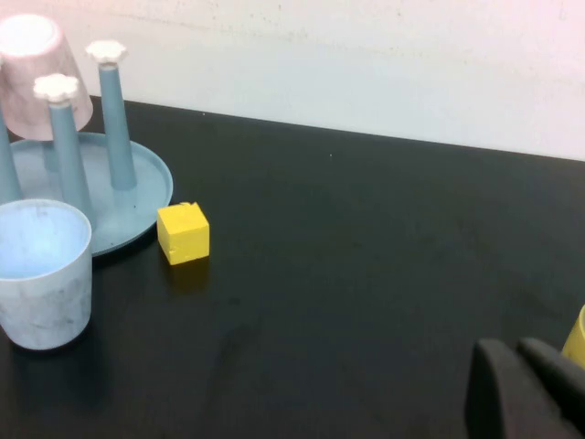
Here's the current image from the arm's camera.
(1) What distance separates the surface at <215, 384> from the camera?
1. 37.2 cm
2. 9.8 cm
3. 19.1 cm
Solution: 1
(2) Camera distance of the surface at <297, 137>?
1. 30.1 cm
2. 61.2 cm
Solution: 2
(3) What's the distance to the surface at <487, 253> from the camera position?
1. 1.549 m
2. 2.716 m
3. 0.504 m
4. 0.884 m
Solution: 3
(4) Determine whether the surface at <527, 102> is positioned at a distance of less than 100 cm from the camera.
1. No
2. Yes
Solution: 2
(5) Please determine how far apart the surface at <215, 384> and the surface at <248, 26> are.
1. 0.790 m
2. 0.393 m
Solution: 2
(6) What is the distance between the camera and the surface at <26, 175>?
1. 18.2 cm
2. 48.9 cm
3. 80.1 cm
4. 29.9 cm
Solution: 2
